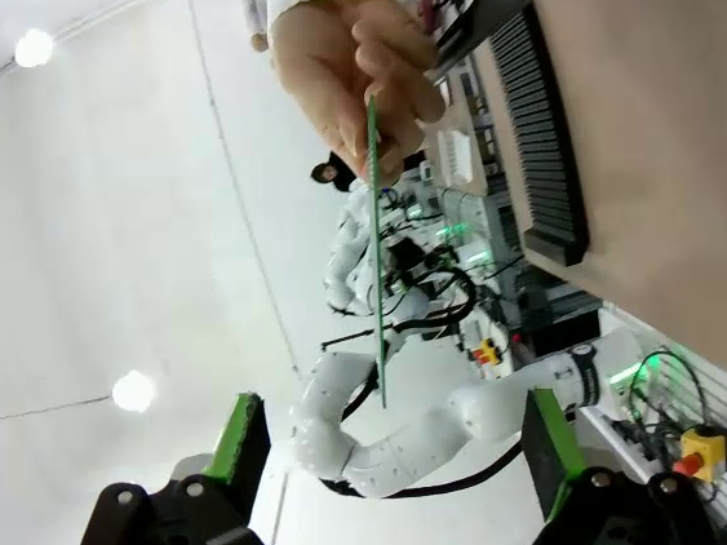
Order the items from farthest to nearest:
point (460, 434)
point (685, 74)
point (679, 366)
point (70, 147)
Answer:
1. point (70, 147)
2. point (460, 434)
3. point (679, 366)
4. point (685, 74)

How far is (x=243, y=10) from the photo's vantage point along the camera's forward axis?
14.882 ft

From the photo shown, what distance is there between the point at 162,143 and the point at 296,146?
1.545 metres

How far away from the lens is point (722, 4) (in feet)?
0.814

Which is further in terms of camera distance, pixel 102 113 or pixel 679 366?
pixel 102 113

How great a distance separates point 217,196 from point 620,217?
196.42 inches

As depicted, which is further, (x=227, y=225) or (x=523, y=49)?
(x=227, y=225)

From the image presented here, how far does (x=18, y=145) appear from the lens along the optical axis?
4.239 m

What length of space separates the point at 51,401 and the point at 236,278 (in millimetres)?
2873

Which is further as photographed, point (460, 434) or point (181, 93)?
point (181, 93)

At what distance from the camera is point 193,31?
14.699 feet

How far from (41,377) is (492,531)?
16.934ft

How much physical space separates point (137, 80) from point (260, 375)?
3.846 meters

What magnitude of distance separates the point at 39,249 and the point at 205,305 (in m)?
2.209

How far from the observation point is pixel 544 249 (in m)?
0.753

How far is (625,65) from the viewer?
0.427 m

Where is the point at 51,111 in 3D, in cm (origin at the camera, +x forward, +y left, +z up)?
(428.8, 363.7, 184.0)

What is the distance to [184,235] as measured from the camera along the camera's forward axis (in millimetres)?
5070

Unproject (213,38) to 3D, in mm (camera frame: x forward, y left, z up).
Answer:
(4560, 1699, 2615)

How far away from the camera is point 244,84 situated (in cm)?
477.6

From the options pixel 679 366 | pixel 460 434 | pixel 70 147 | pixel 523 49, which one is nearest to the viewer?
pixel 523 49

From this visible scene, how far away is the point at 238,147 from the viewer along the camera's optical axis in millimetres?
4961

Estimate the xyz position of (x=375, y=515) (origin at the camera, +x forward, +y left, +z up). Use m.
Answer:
(3.378, -0.080, -1.956)
